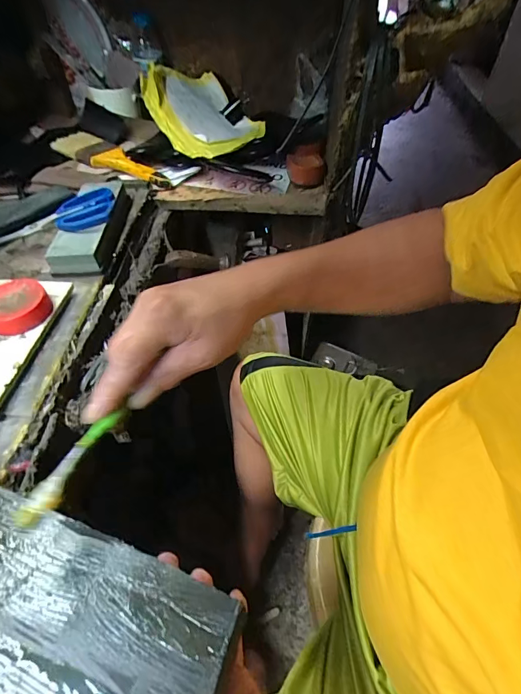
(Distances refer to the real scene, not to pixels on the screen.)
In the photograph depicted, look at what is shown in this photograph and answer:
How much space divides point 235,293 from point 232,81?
719mm

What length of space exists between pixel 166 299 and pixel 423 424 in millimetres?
245

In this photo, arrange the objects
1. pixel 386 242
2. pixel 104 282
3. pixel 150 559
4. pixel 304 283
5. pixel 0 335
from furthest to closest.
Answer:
pixel 104 282 → pixel 0 335 → pixel 386 242 → pixel 304 283 → pixel 150 559

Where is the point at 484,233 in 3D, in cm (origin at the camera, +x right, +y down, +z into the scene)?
(17.8, -9.0, 31.5)

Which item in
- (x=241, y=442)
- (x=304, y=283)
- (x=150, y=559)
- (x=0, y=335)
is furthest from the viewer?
(x=241, y=442)

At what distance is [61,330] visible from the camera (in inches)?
17.20

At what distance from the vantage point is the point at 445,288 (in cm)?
38.8

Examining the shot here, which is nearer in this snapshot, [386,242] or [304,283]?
[304,283]

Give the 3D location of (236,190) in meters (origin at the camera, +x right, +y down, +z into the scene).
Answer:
(-0.040, -0.262, 0.663)

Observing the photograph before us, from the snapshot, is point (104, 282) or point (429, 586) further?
point (104, 282)

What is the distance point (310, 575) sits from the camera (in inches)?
20.86

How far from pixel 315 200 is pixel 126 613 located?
1.889ft

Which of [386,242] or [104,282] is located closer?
[386,242]

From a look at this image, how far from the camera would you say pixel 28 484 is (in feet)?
1.02

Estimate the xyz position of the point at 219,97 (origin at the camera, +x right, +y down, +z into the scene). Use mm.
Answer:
(-78, -470, 749)

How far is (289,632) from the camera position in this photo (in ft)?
2.67

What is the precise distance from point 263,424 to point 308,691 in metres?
0.32

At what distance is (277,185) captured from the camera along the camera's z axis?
2.202 feet

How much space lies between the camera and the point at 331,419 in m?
0.55

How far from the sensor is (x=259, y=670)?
0.67 meters

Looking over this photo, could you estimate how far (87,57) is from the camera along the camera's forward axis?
75.3cm

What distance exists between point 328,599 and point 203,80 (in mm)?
869

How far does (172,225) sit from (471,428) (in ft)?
2.04
